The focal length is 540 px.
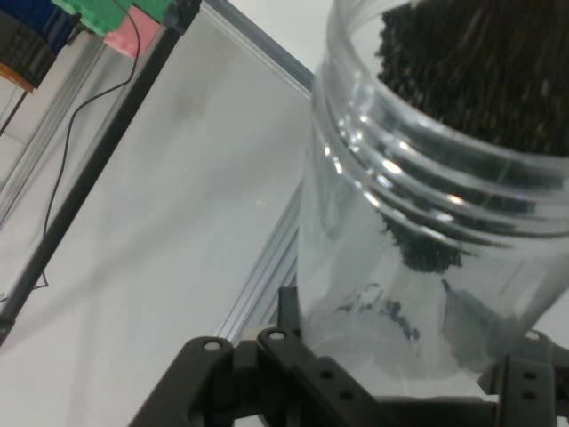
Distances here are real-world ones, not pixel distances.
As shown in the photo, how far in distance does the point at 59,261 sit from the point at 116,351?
60.2 cm

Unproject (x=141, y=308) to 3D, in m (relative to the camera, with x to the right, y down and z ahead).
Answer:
(-0.385, 0.257, 1.456)

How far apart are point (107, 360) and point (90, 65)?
212.9 cm

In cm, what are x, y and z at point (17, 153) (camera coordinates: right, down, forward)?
(-156.8, -35.1, 318.5)

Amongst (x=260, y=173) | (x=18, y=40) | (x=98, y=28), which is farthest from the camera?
(x=18, y=40)

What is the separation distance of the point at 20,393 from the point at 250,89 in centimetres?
116.2

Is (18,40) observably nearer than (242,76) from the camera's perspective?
No

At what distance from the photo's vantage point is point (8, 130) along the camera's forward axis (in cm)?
340.8

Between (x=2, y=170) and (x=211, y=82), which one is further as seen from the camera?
(x=2, y=170)

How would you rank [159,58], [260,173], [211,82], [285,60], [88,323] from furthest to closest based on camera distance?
[211,82]
[88,323]
[260,173]
[285,60]
[159,58]

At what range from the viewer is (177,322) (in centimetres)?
133.6

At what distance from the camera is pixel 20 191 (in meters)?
2.886

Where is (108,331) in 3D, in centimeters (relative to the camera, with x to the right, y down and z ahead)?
(-48.9, 32.9, 150.6)

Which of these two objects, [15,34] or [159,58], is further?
[15,34]

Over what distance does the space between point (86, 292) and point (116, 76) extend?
4.768 feet

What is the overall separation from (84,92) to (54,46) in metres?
0.592

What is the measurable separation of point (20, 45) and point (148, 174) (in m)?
1.880

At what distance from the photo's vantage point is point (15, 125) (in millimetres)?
3381

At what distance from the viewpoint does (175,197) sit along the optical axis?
1.615 meters

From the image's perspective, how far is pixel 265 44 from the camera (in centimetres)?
93.3

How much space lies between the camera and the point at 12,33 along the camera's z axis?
118.67 inches

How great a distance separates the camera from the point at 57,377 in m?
1.562

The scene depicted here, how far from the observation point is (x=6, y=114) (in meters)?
3.483
